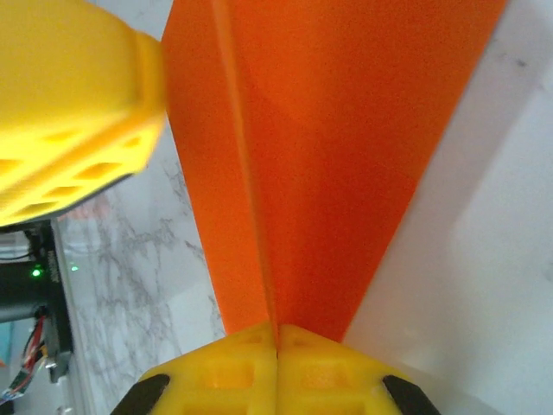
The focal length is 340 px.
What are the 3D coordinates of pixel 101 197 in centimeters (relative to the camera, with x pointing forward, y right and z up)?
(24.3, -12.5, 0.9)

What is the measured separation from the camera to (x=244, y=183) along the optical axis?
0.109 m

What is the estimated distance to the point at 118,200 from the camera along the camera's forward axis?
215 millimetres

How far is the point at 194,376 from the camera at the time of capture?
0.212 feet

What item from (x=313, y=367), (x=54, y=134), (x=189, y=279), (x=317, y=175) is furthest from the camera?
(x=189, y=279)

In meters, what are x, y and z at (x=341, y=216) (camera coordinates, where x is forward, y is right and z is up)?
(0.088, 0.017, -0.002)

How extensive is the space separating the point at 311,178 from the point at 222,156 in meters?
0.037

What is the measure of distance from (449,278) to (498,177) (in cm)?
2.1

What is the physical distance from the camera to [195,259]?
142 millimetres

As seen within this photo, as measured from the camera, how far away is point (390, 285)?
0.251ft

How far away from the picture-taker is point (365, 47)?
81 millimetres

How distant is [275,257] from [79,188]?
0.180 ft

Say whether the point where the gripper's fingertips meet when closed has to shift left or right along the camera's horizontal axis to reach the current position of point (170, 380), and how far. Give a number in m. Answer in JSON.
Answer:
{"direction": "left", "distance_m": 0.020}

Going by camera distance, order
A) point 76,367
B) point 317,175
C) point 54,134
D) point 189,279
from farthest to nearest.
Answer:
point 76,367 > point 189,279 > point 317,175 > point 54,134

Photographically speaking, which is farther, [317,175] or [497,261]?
[317,175]

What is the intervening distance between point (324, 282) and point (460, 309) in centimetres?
3.4

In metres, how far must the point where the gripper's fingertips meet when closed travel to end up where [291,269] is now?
0.020

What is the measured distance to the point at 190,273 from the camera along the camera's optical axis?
0.145 m

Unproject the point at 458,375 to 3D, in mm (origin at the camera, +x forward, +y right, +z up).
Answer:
(66, 35, -32)

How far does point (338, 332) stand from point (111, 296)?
18.7cm

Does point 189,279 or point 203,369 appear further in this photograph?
point 189,279

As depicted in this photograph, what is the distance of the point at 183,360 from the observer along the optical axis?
0.069 meters

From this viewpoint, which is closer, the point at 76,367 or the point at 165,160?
the point at 165,160

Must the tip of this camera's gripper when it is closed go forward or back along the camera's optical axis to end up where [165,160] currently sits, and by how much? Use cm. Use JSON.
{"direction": "forward", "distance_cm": 7.1}

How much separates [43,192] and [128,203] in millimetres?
136

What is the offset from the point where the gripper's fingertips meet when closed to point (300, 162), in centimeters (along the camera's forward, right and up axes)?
(0.2, 0.6, 4.9)

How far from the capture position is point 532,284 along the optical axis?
57mm
